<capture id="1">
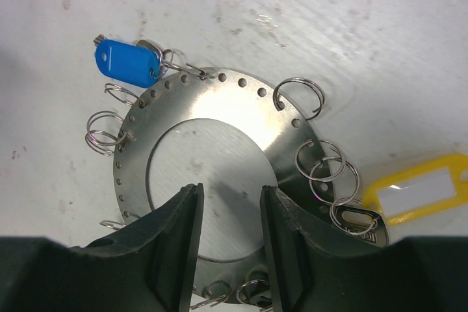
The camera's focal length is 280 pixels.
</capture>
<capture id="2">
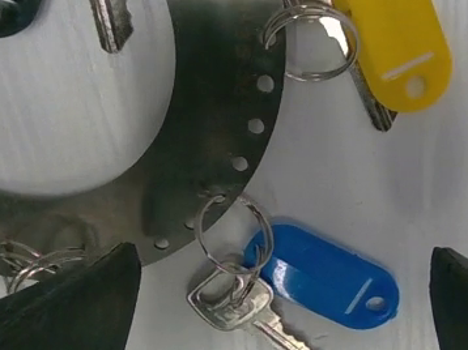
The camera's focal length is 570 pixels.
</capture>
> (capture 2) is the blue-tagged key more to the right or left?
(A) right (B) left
(A) right
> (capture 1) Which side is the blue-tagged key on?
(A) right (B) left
(B) left
